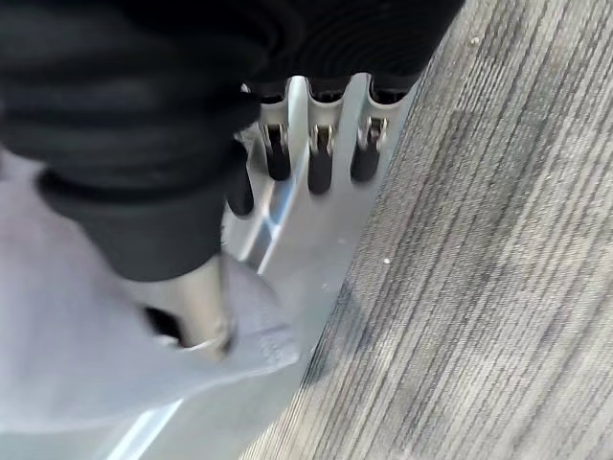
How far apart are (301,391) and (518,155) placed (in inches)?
14.95

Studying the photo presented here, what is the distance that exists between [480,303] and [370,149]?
0.786ft

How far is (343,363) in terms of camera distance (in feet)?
1.285

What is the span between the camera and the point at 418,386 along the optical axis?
34.4 centimetres

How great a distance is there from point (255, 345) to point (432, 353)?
0.256 meters

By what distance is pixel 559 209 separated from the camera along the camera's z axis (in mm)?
263

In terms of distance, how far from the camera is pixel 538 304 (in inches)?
10.93

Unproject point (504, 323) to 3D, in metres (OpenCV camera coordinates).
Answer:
(0.206, 0.077, 0.294)

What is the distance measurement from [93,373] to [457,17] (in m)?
0.395

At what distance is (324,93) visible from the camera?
0.357ft

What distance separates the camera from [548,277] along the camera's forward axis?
27.2 cm

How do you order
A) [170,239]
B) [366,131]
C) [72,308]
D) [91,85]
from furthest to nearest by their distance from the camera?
1. [366,131]
2. [72,308]
3. [170,239]
4. [91,85]

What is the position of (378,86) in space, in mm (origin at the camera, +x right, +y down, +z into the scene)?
(26, -47, 90)

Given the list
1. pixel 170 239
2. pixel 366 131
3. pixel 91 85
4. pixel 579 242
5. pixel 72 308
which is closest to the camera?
pixel 91 85

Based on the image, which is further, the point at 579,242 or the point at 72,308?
the point at 579,242

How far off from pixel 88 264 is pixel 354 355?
334 millimetres

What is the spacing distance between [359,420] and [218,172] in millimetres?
415

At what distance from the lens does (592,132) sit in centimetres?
24.7

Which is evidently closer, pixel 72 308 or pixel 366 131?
pixel 72 308

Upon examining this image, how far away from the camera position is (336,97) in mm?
115

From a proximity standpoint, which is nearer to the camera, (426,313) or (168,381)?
(168,381)

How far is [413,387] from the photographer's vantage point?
0.347 metres

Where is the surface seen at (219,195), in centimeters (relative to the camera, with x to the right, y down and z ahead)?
(-1.7, -1.1, 7.0)
